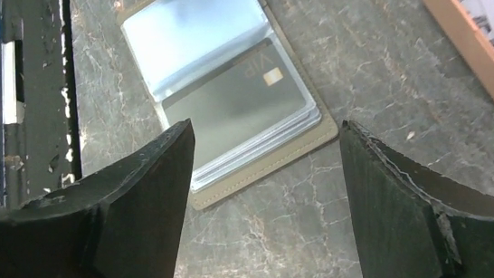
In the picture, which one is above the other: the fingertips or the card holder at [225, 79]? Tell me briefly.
In the picture, the card holder at [225, 79] is above the fingertips.
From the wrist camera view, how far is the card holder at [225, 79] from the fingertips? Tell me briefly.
From the fingertips, the distance to the card holder at [225, 79] comes to 110 millimetres.
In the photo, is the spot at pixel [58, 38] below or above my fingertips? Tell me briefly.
The spot at pixel [58, 38] appears above the fingertips in the photo.
